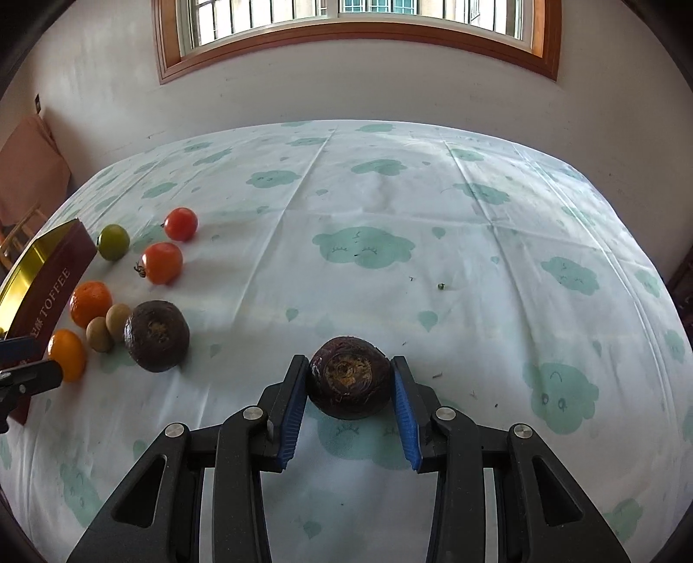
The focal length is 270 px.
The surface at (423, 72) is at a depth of 23.6 in.
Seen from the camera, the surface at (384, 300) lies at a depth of 6.2 in.
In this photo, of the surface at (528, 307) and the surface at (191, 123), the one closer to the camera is the surface at (528, 307).
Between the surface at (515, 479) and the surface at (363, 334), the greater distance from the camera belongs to the surface at (363, 334).
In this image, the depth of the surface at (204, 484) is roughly 3.4 in.
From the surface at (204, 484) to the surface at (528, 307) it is 8.4 in.
